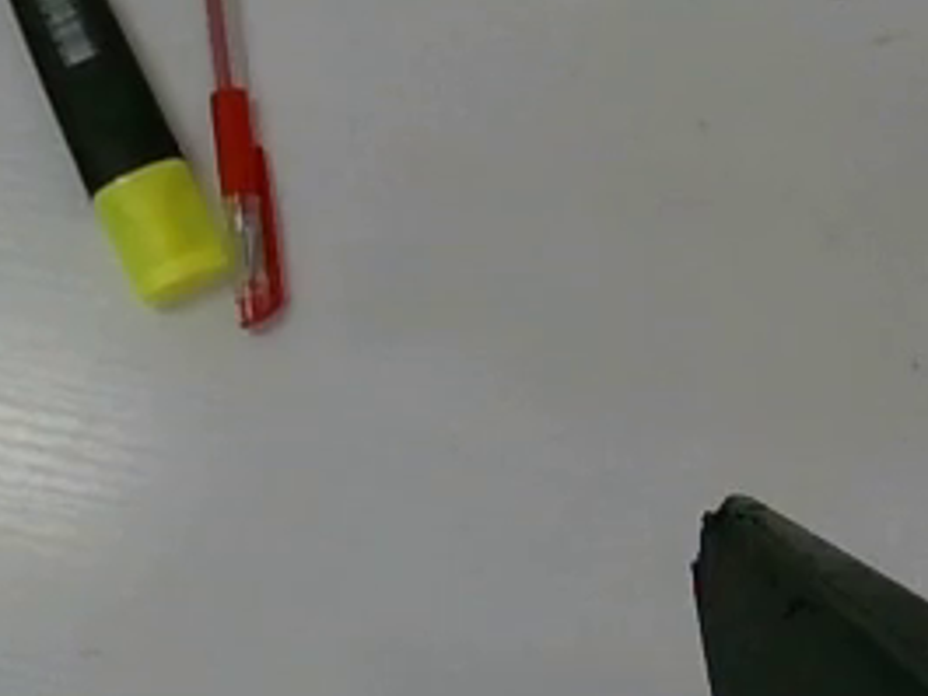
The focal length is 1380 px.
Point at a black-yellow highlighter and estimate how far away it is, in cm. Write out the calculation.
Pixel: (152, 208)
Opposite edges: (68, 144), (156, 100)
Size in the image = √((156 − 68)² + (144 − 100)²) = 98 px
Actual size ≈ 2.6 cm
Distance = focal length × actual size ÷ size in the image = 1380 × 2.6 ÷ 98 = 36.6 cm
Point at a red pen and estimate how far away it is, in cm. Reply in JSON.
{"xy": [243, 173], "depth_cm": 37.0}
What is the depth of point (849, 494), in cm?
36.2
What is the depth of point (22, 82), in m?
0.382
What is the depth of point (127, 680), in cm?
35.7
